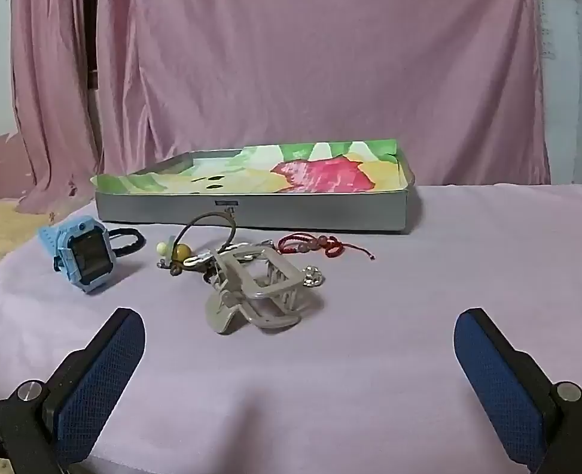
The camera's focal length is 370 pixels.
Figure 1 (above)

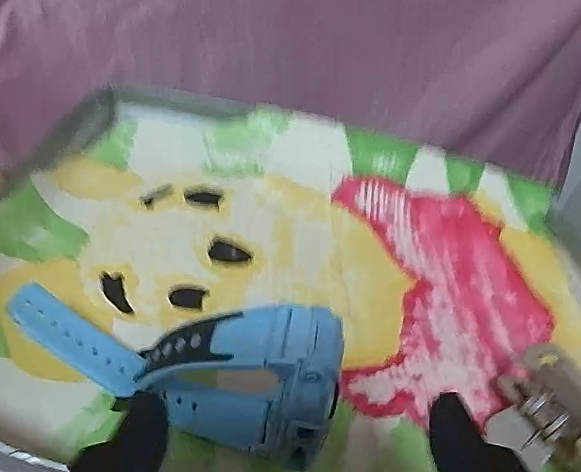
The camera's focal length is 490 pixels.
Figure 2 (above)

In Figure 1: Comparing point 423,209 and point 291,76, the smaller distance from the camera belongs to point 423,209.
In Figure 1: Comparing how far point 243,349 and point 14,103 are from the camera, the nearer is point 243,349.
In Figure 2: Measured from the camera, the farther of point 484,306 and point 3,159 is point 3,159.
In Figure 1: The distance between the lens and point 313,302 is twenty-three centimetres.
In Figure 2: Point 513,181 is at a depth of thirty-five centimetres.
